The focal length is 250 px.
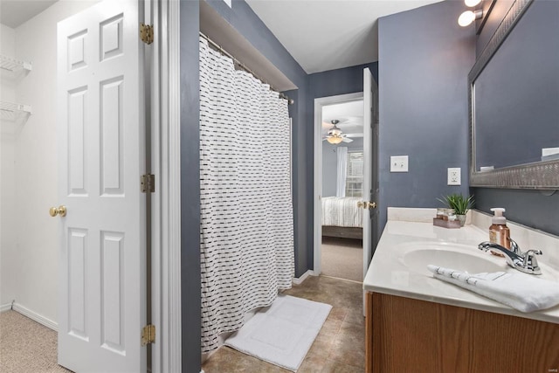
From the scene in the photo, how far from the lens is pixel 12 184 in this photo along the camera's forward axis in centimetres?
209

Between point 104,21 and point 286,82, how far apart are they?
5.32 ft

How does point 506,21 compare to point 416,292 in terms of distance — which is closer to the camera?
point 416,292

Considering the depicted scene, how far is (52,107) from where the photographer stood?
1856mm

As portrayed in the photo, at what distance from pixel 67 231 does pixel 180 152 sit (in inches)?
34.5

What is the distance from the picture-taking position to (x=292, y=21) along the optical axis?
203cm

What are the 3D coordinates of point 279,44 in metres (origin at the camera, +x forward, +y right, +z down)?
(2.31, 0.00, -1.32)

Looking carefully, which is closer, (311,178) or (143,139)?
(143,139)

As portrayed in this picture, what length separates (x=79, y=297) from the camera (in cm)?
139

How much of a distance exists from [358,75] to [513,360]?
2.79 meters

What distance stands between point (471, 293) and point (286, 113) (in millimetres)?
2199

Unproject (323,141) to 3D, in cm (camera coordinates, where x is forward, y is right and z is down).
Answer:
(750, 134, -135)

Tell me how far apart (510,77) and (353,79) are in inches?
70.9

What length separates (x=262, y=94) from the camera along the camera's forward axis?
7.12 ft

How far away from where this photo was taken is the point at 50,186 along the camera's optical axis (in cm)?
186

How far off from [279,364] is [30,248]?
215 cm

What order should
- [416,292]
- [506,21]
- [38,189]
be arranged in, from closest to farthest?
1. [416,292]
2. [506,21]
3. [38,189]

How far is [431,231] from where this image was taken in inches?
55.7

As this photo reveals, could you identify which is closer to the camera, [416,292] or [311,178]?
[416,292]

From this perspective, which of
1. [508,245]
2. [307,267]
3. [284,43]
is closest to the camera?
[508,245]

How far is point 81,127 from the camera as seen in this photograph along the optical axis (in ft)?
4.52

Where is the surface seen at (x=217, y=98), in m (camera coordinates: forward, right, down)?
(1.62, -0.41, -0.58)

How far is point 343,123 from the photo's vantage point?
5637 mm
